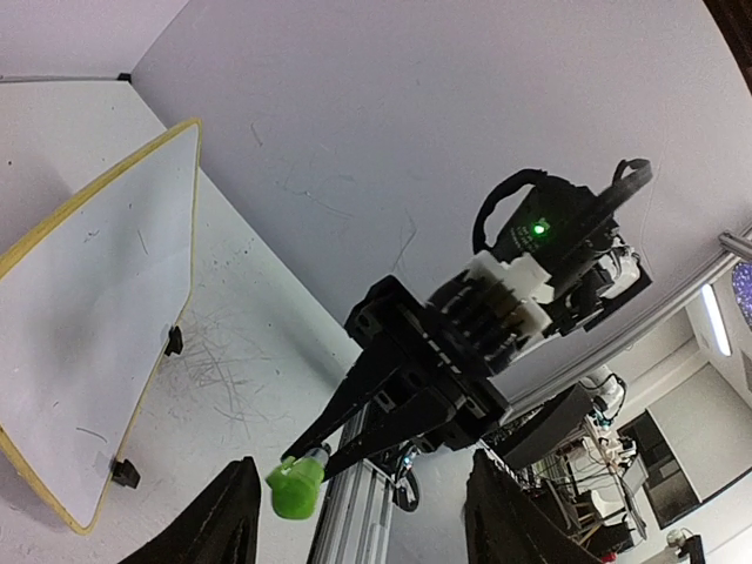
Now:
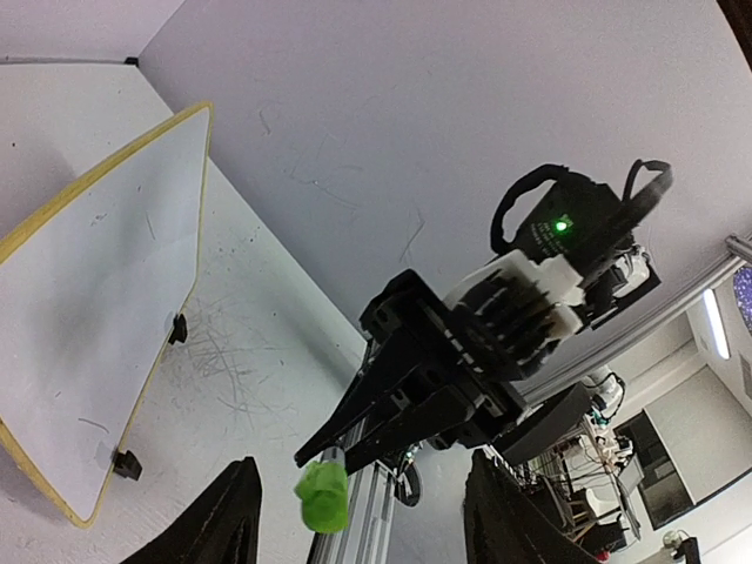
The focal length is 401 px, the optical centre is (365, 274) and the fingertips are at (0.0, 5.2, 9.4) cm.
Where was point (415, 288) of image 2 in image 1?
[395, 293]
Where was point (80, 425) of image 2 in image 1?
[78, 435]
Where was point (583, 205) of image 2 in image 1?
[560, 207]
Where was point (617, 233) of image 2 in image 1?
[584, 230]
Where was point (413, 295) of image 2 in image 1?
[393, 300]
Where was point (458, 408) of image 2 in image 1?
[439, 409]
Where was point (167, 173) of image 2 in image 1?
[156, 190]
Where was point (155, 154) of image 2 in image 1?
[146, 171]
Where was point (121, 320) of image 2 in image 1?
[116, 333]
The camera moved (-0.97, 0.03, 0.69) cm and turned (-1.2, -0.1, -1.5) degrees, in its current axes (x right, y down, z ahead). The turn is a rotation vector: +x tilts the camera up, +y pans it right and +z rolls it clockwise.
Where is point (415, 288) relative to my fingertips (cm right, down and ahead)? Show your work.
In image 1: (395, 293)
Lens distortion: small
With the camera's turn undone = (395, 293) rotated by (1.2, 0.1, 1.5) degrees = (395, 285)
Parallax in x = 395 − 415 = -20 px
Pixels from centre = 395 − 365 = 30 px
Depth = (focal length × move right − pixels from centre × move ahead) ÷ parallax = (401 × (-0.97) − 30 × 0.69) ÷ (-20) = (-388.97 − 20.7) ÷ (-20) = -409.67 ÷ (-20) = 20.5 cm
Right of the camera = (x − centre x) × depth ÷ focal length = (415 − 365) × 20.5 ÷ 401 = 2.6 cm
Down from the camera = (y − centre y) × depth ÷ focal length = (288 − 274) × 20.5 ÷ 401 = 0.7 cm
Offset = (right, down, depth) − fingertips = (2.6, 0.7, 20.5) − (0.0, 5.2, 9.4) = (2.6, -4.5, 11.1) cm
Between the fingers? no
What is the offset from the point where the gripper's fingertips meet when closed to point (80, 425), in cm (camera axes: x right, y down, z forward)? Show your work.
In image 1: (78, 435)
Lens distortion: too large to triangulate
Estimated depth ≈ 18.4 cm
Right of the camera ≈ -16.9 cm
Down from the camera ≈ 9.0 cm
Offset = (right, down, depth) − fingertips = (-16.9, 9.0, 18.4) − (0.0, 5.2, 9.4) = (-16.9, 3.8, 9.0) cm
Between the fingers? no
